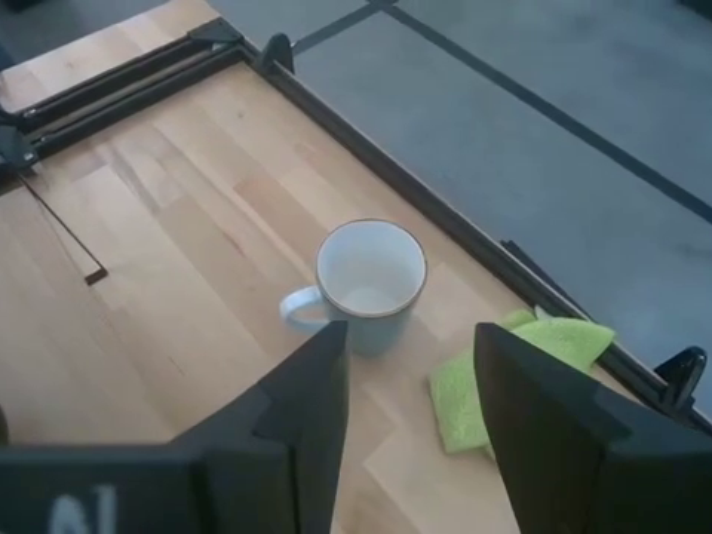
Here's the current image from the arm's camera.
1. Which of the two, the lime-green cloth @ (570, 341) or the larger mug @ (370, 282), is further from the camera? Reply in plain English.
The lime-green cloth is farther.
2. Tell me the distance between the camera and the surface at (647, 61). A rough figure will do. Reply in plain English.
About 2068 millimetres from the camera.
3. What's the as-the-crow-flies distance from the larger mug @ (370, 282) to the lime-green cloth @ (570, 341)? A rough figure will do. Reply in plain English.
216 millimetres
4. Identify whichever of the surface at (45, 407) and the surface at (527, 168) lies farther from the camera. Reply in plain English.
That's the surface at (527, 168).
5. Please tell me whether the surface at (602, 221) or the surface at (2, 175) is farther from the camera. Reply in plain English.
It would be the surface at (602, 221).
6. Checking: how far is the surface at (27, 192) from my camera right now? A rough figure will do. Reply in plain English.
Its depth is about 402 millimetres.
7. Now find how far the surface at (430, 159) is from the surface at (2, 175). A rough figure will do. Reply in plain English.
roughly 1400 millimetres
